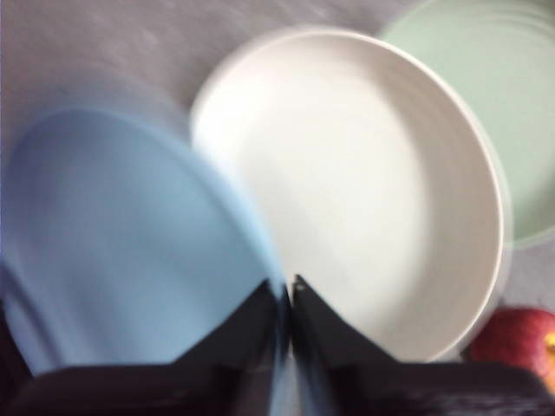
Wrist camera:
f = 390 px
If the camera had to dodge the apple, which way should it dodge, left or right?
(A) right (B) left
B
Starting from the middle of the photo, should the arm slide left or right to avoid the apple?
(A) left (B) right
A
